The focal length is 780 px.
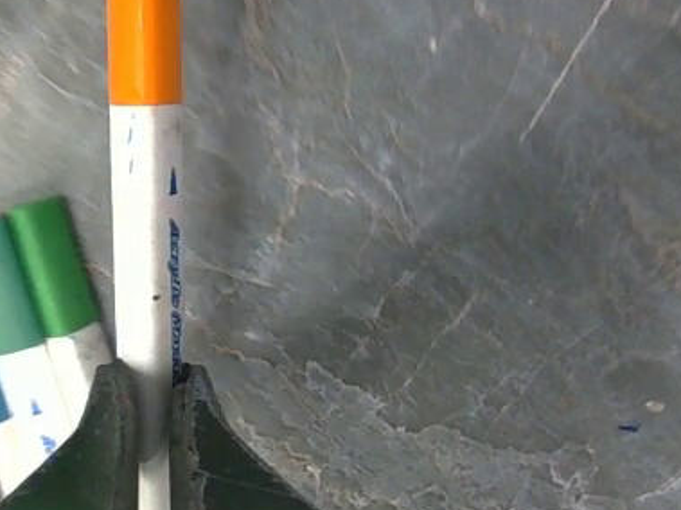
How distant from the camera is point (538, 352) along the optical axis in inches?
7.30

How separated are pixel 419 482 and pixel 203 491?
11.2 cm

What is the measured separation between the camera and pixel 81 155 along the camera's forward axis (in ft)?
0.55

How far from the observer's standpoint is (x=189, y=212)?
172 millimetres

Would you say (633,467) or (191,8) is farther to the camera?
(633,467)

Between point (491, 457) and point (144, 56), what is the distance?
0.12m

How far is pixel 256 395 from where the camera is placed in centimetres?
18.0

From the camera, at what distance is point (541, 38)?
0.17 meters

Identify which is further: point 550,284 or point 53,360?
point 550,284

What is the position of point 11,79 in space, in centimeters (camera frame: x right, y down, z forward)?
(-7.2, -3.9, 16.3)

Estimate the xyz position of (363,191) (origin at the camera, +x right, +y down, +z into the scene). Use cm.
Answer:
(0.4, -1.4, 17.5)

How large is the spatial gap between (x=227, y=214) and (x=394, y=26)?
0.172 ft

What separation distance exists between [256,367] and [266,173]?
4.5 centimetres

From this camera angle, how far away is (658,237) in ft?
0.60

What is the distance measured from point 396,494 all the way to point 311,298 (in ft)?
0.17

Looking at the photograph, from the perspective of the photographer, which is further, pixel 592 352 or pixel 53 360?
pixel 592 352

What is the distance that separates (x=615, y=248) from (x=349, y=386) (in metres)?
0.06

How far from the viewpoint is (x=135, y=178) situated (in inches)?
5.04

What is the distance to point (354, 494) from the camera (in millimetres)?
187

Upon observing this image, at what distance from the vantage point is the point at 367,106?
0.17 m

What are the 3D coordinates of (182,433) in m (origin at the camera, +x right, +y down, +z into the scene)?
(-0.021, 0.024, 0.104)
